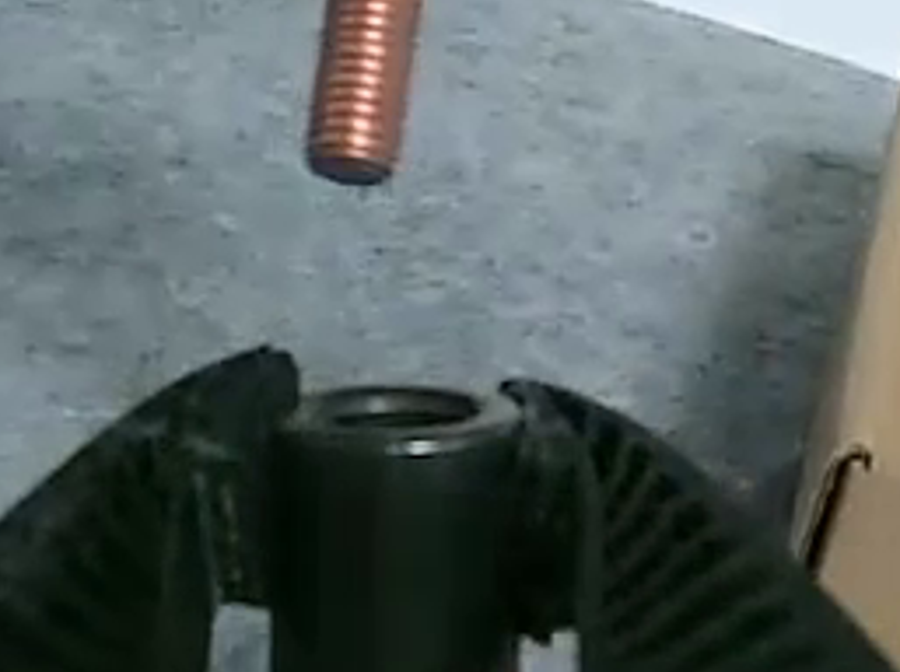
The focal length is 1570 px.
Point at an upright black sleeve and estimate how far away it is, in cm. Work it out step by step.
Location: (386, 645)
Edges: (270, 660), (519, 662)
Size in pixels = √((519 − 270)² + (662 − 660)²) = 249 px
Physical size ≈ 1.8 cm
Depth = focal length × physical size ÷ size in pixels = 1570 × 1.8 ÷ 249 = 11.3 cm
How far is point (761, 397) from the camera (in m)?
0.293
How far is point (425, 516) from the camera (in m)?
0.109
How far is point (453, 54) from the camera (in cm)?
40.8
